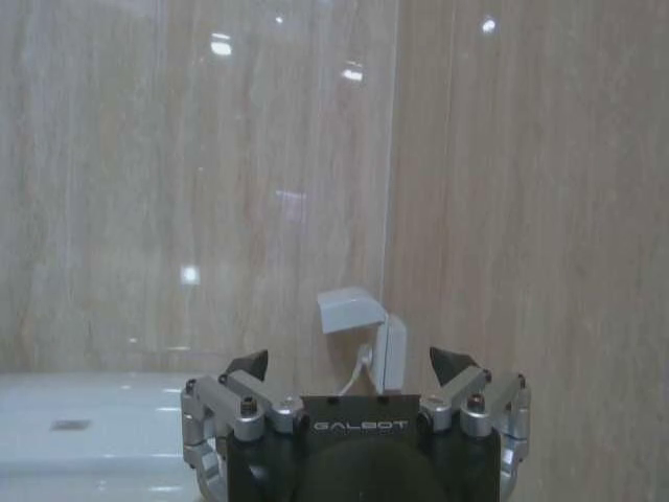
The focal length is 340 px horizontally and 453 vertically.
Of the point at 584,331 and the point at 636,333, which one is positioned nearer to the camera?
the point at 636,333

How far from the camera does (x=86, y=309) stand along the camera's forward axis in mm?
639

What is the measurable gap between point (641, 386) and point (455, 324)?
0.762 ft

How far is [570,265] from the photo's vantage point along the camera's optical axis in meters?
0.29

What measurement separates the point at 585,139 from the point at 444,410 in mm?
251

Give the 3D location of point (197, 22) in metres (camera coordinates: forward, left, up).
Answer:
(0.668, 0.278, 0.348)

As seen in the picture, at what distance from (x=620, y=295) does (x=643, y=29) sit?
147 mm

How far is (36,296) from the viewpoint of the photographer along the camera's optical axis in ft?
2.04

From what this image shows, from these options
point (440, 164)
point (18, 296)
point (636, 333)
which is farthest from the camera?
point (18, 296)

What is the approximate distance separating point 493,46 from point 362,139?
0.34 meters

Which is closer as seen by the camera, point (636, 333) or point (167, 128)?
point (636, 333)

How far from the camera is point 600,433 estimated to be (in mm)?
253

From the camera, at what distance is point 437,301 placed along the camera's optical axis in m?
0.51

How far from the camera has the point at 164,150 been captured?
2.147ft

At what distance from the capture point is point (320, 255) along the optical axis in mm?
716

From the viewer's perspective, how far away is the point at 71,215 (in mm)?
629

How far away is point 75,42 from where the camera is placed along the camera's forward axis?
63.2 cm

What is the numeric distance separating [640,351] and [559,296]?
0.07 meters

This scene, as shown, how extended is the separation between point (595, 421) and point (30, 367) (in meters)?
0.84

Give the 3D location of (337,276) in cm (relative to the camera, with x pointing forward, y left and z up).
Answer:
(72.3, 0.2, -3.0)

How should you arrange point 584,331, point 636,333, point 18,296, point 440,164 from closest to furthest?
point 636,333, point 584,331, point 440,164, point 18,296

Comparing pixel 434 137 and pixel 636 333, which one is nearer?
pixel 636 333

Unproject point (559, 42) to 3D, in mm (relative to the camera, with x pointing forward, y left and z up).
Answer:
(321, -210, 153)
